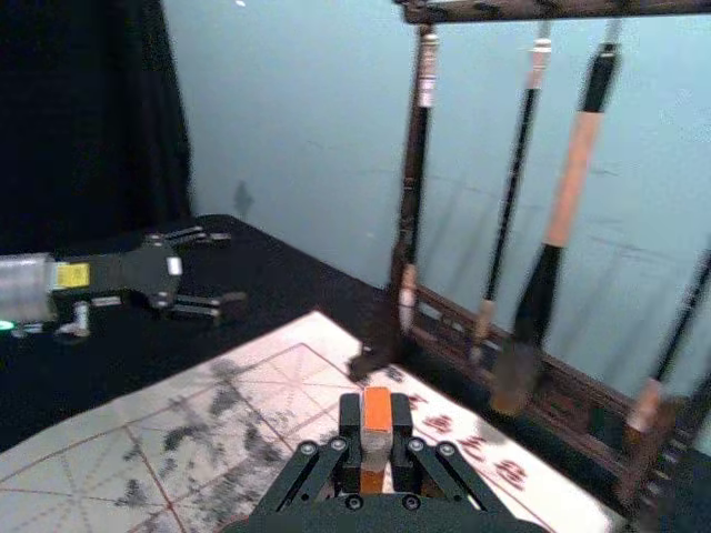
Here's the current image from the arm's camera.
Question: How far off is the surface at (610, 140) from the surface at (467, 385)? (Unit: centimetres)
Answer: about 26.3 centimetres

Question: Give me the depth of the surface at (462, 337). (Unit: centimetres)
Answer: about 38.6 centimetres

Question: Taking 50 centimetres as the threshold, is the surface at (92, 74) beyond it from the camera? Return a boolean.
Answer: true

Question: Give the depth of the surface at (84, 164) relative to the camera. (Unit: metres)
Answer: about 0.846 metres

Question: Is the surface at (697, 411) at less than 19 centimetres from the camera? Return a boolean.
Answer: false

